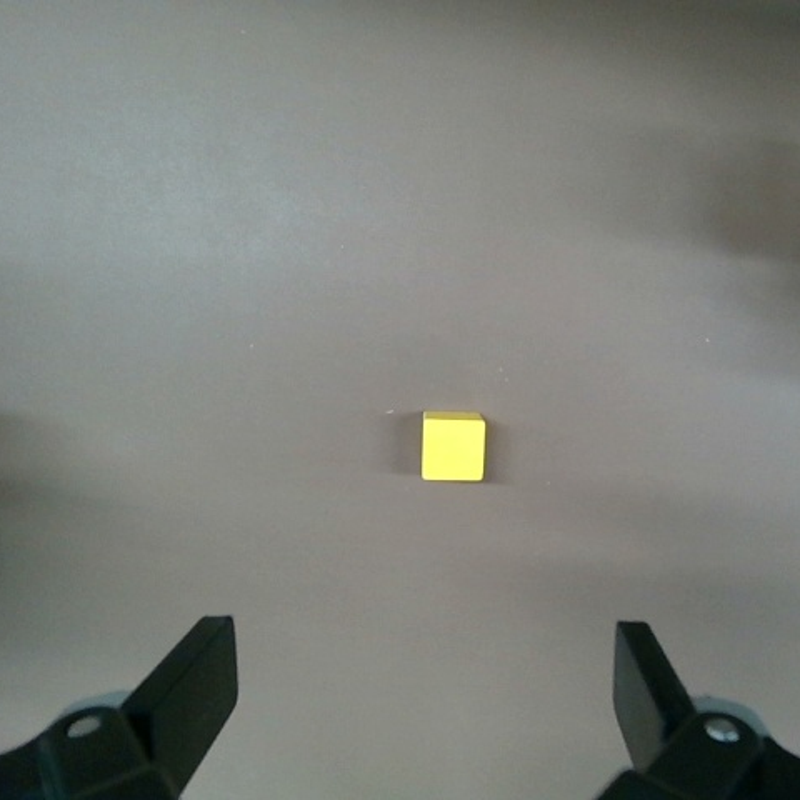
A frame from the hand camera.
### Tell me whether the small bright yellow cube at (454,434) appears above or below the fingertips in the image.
above

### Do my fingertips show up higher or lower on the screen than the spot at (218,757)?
higher

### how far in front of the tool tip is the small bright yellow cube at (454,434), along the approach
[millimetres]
357 mm

